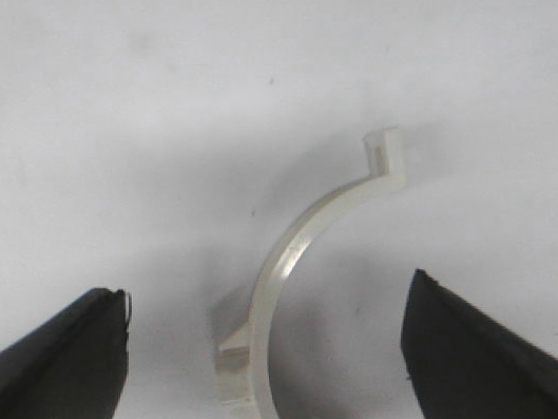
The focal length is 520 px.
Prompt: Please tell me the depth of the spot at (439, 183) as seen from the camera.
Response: 19.9 centimetres

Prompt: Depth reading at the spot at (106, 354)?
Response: 10.9 centimetres

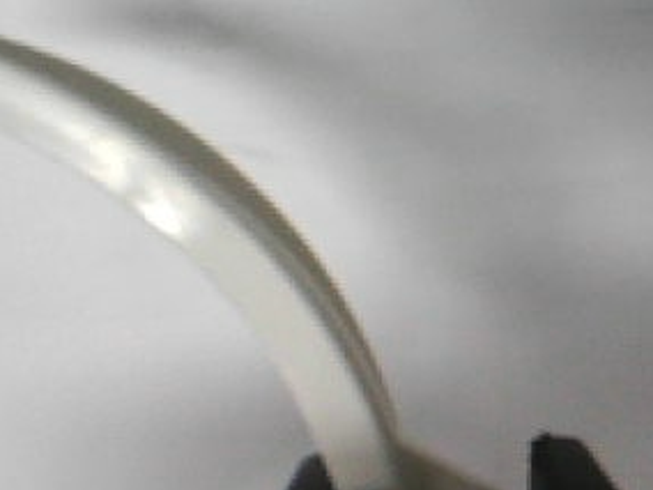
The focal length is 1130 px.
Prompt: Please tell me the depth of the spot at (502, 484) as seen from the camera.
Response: 16.8 centimetres

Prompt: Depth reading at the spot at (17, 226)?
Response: 16.7 centimetres

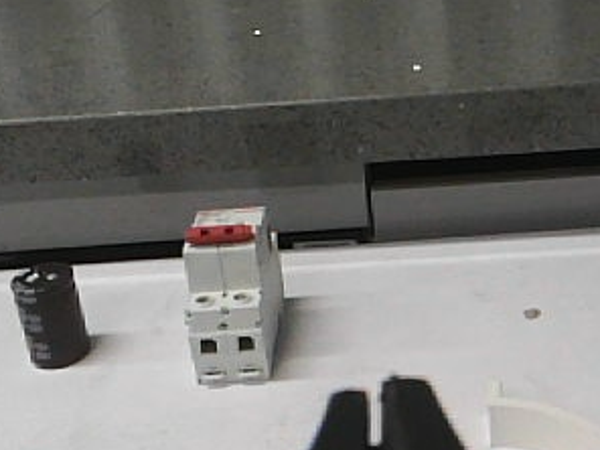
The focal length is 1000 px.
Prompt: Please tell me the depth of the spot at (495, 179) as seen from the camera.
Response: 58.6 centimetres

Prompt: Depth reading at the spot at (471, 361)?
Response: 47.7 centimetres

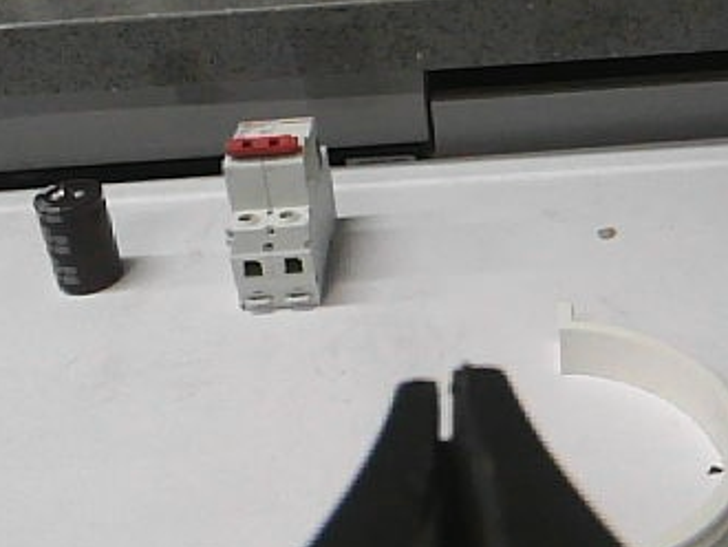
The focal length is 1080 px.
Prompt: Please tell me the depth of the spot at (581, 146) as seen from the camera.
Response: 58.8 centimetres

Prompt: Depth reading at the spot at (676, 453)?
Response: 37.8 centimetres

